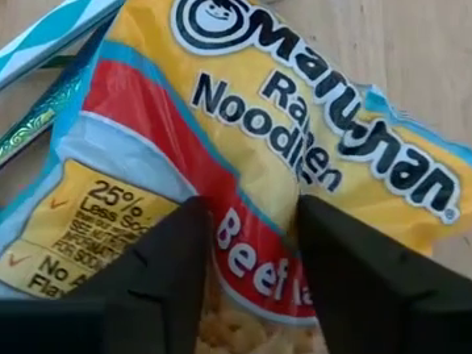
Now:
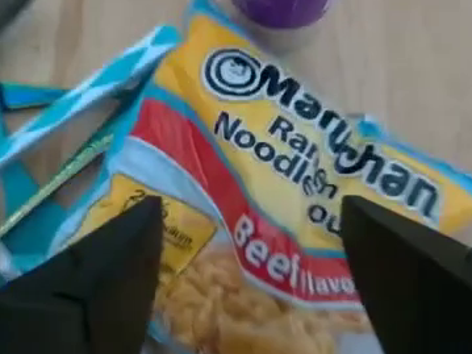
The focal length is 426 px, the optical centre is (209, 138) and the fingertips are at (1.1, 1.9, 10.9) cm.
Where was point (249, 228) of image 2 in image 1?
[235, 227]
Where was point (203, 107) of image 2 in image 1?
[176, 67]
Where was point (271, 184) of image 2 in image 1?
[265, 168]
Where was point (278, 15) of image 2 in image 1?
out of view
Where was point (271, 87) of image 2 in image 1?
[264, 36]
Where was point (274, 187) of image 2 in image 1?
[268, 171]
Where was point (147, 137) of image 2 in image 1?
[106, 111]
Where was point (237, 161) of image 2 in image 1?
[221, 138]
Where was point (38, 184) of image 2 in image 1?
out of view
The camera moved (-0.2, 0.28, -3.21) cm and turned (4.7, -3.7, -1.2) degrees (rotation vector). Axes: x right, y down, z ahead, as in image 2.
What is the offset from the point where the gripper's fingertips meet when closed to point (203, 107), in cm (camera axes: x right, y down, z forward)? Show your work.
In image 1: (176, 67)
Lens distortion: small
With the camera's turn undone = (176, 67) rotated by (-4.7, 3.7, 1.2) degrees = (205, 102)
Disparity in y = 102 - 107 = -5 px, too small to triangulate
Depth by eye ≈ 14.1 cm
Right of the camera = (x - centre x) · depth / focal length = (203 - 209) · 14.1 / 426 = -0.2 cm
Down from the camera = (y - centre y) · depth / focal length = (107 - 138) · 14.1 / 426 = -1.0 cm
From the fingertips = (right, down, depth) - fingertips = (-0.2, -1.0, 14.1) - (1.1, 1.9, 10.9) = (-1.3, -2.9, 3.2) cm
Between the fingers? no
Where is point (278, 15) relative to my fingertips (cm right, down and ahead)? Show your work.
In image 1: out of view, so can't triangulate
Depth by eye ≈ 16.3 cm
Right of the camera = (x - centre x) · depth / focal length = (278 - 209) · 16.3 / 426 = 2.6 cm
Down from the camera = (y - centre y) · depth / focal length = (15 - 138) · 16.3 / 426 = -4.7 cm
From the fingertips = (right, down, depth) - fingertips = (2.6, -4.7, 16.3) - (1.1, 1.9, 10.9) = (1.5, -6.6, 5.4) cm
Between the fingers? no
